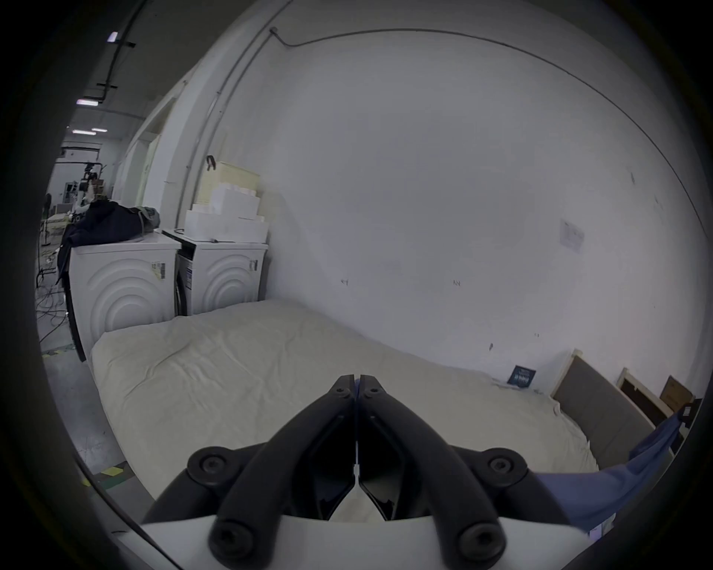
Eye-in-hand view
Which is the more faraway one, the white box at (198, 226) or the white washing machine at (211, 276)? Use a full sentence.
Of the white box at (198, 226) and the white washing machine at (211, 276), the more distant from the viewpoint is the white washing machine.
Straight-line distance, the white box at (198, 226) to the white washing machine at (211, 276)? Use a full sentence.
Measured in 3D, the distance from the white box at (198, 226) to the white washing machine at (211, 276) is 0.289 m.
